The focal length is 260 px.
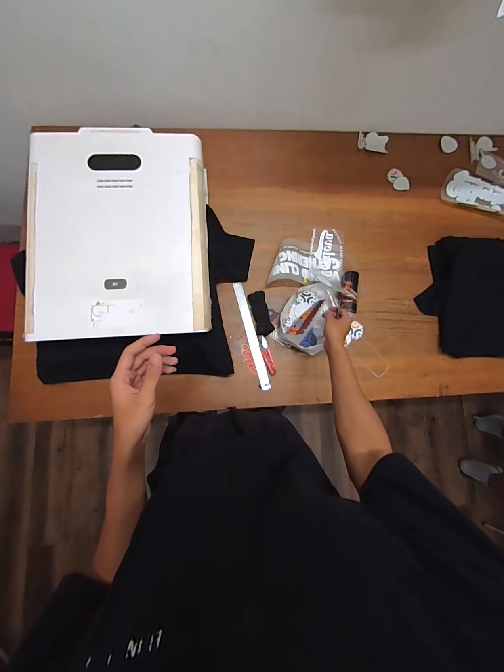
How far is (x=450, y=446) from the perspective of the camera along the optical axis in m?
1.597

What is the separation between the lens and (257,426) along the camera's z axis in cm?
56.3

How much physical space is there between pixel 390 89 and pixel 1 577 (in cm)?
259.5

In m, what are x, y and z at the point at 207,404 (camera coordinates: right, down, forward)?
(-0.127, 0.194, 0.752)

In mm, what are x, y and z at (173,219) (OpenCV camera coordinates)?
(-189, -280, 632)

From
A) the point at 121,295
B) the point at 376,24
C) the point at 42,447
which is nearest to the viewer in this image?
the point at 121,295

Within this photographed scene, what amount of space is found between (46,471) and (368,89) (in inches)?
83.51

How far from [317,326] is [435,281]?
43.2cm

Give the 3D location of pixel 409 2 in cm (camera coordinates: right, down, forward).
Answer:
(40.4, -85.6, 67.6)

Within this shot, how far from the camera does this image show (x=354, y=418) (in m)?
0.483

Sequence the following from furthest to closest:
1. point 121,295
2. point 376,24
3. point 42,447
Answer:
point 42,447
point 376,24
point 121,295

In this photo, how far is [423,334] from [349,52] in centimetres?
86.2

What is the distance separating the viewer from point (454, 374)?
0.817m

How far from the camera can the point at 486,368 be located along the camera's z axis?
0.800 meters

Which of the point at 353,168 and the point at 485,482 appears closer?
the point at 353,168

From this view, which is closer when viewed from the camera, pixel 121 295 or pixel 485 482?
pixel 121 295

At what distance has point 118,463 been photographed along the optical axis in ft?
1.125

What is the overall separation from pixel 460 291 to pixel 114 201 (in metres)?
0.992

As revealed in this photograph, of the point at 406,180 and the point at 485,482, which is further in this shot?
the point at 485,482

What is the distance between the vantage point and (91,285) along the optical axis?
1.933 feet

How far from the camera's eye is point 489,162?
920 mm

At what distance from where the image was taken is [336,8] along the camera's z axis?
70.4 centimetres

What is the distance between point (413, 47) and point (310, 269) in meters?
0.677
